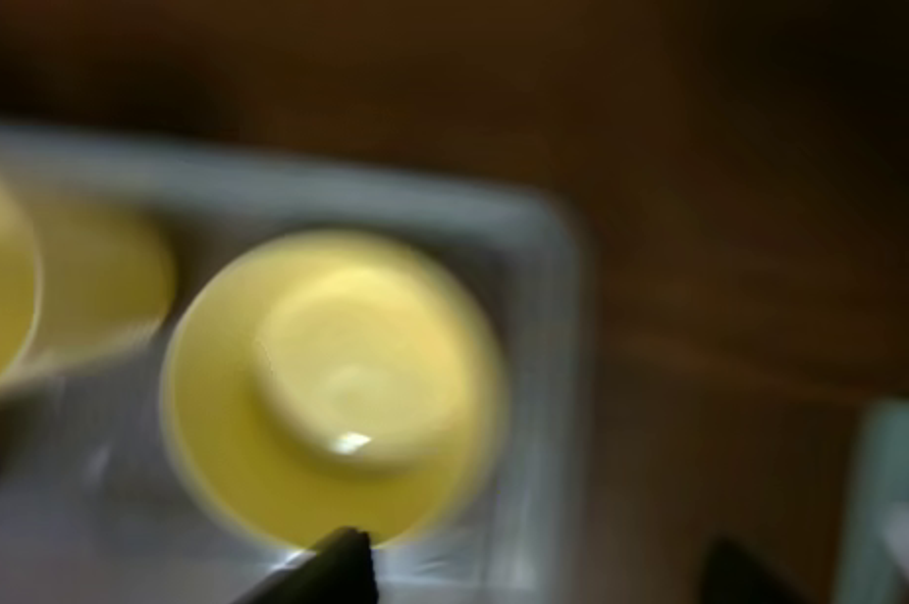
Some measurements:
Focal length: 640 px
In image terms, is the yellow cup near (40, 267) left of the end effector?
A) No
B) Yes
B

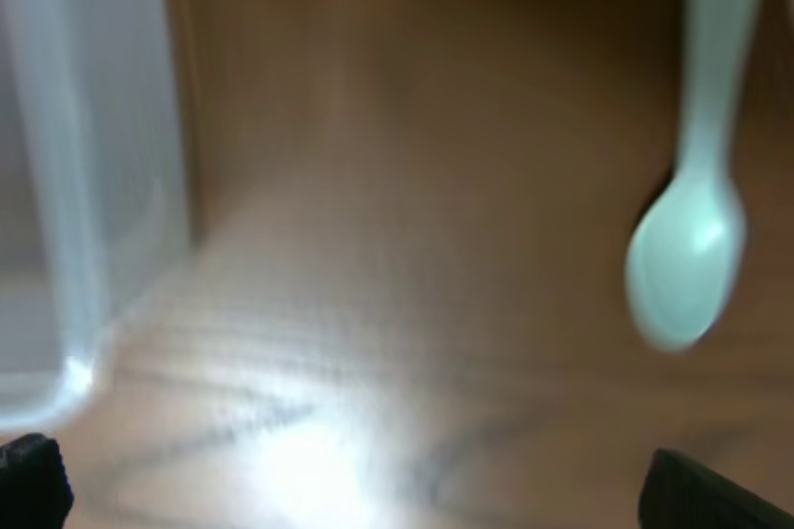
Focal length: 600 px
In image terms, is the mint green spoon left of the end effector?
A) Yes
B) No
B

